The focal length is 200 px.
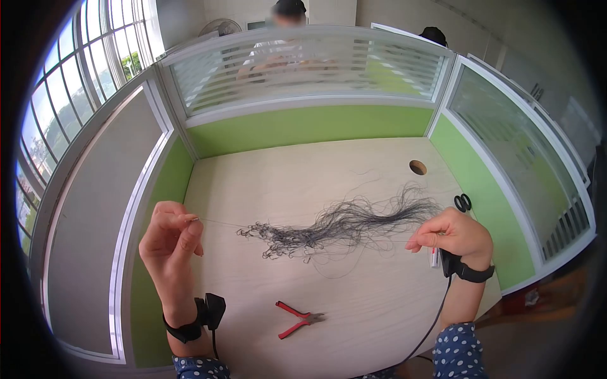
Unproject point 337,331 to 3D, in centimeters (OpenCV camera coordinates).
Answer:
(4.0, 24.8, 27.4)

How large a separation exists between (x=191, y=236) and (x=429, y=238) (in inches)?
10.86

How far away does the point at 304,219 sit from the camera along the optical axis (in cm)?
41.8

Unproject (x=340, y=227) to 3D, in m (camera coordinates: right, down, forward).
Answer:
(0.055, 0.079, 0.408)

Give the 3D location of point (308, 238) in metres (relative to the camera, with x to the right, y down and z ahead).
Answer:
(-0.013, 0.099, 0.392)

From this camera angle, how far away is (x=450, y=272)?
0.240 metres

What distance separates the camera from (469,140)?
1.315 feet

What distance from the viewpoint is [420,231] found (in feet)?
0.764

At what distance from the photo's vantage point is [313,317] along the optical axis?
0.298 m

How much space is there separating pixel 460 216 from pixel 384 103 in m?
0.442

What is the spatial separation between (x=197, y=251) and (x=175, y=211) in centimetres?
4.7

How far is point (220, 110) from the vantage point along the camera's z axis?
0.464 metres

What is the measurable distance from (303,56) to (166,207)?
3.516 feet

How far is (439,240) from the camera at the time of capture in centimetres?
21.1

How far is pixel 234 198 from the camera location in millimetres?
442

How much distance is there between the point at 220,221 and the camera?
16.13 inches
